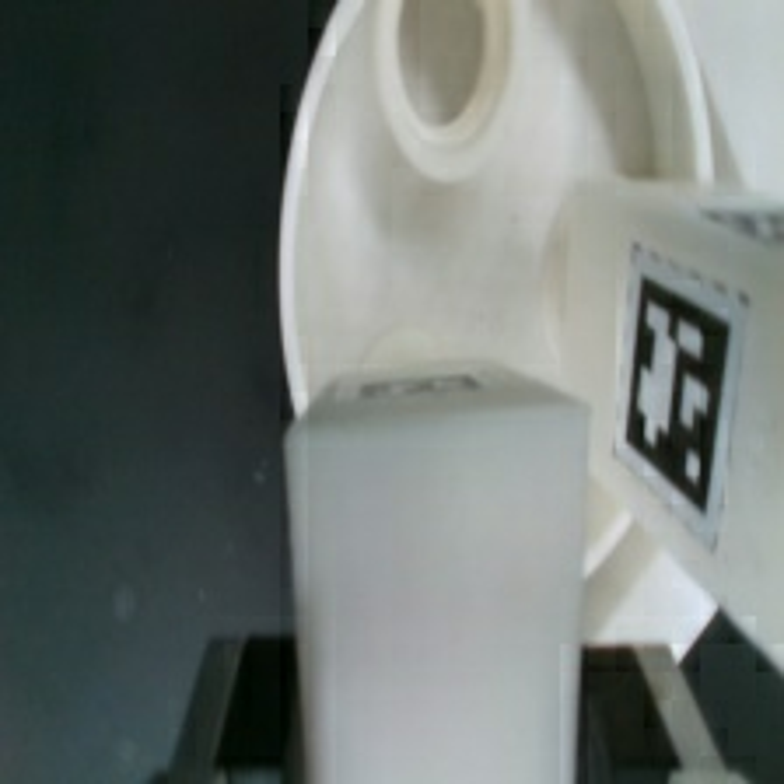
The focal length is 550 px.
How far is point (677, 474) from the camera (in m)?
0.102
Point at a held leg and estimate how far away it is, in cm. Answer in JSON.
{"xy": [435, 561], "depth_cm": 7.3}
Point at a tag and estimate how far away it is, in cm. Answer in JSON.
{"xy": [687, 351], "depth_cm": 9.8}
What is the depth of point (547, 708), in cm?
7.6
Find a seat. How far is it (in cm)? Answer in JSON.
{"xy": [386, 264], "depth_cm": 14.4}
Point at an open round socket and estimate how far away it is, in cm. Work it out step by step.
Location: (442, 78)
Edge pixels: (379, 91), (505, 91)
Span in the image = 505 - 379 = 126 px
Physical span: about 3.1 cm
Depth = focal length * physical span / span in the image = 550 * 3.1 / 126 = 13.5 cm
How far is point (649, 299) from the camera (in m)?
0.105
